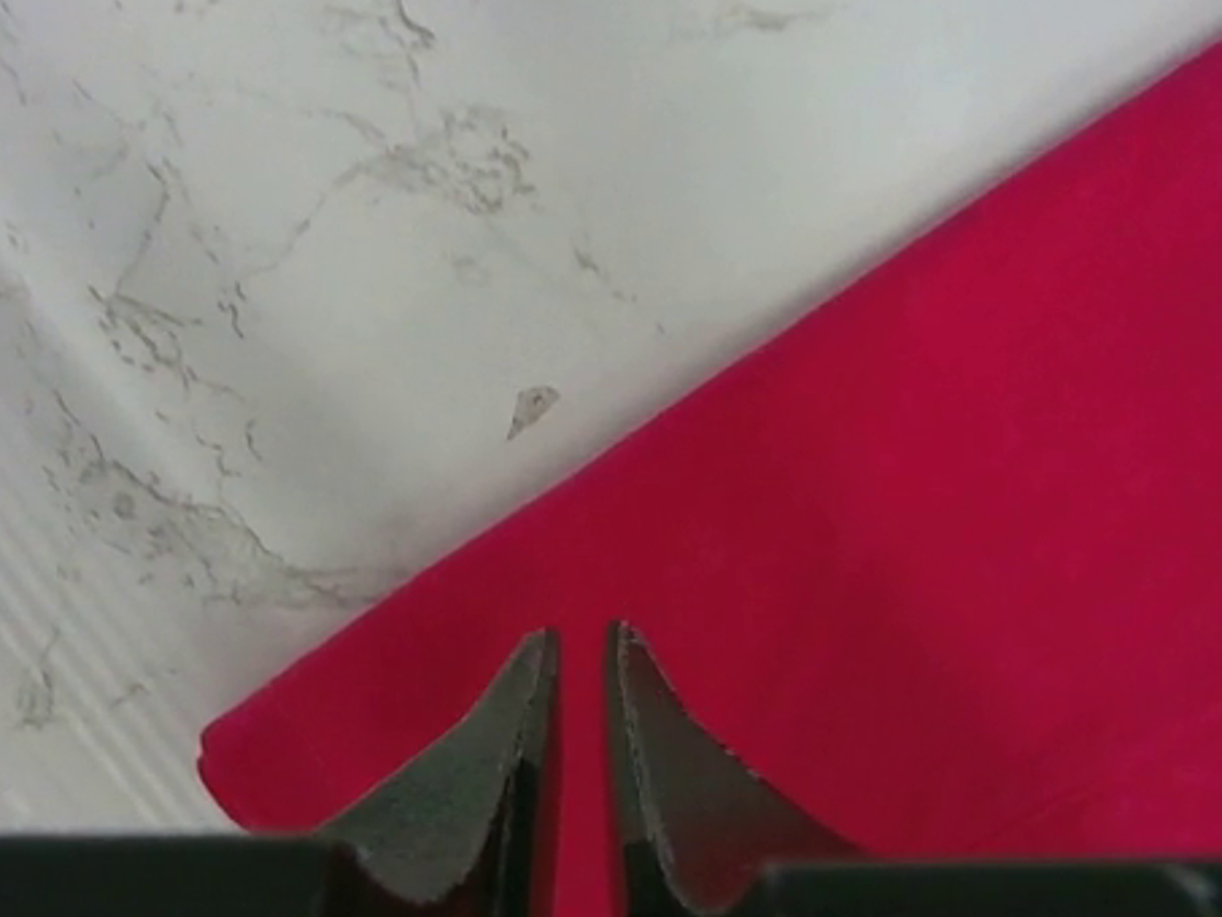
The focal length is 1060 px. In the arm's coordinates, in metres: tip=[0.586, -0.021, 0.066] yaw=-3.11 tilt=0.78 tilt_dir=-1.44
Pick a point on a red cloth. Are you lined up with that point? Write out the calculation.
Red cloth: pixel (1039, 556)
Spot straight below the gripper: (602, 603)
Gap right in the picture ≈ 0.076 m
Gap up in the picture ≈ 0.009 m
Picture right, in the arm's axes = (cos(yaw), sin(yaw)) = (cos(-3.11), sin(-3.11)) = (-1.000, -0.032)
Picture up, in the arm's axes = (-sin(yaw), cos(yaw)) = (0.032, -1.000)
Move = gap right * picture right + gap up * picture up = 0.076 * (-1.000, -0.032) + 0.009 * (0.032, -1.000) = (-0.076, -0.011) m
New position = tip + move = (0.586, -0.021) + (-0.076, -0.011) = (0.510, -0.032) m
Length of the move = sqrt((-0.076)^2 + (-0.011)^2) = 0.077 m
Lined up (within 0.02 m)? 0.077 >= 0.02, so no
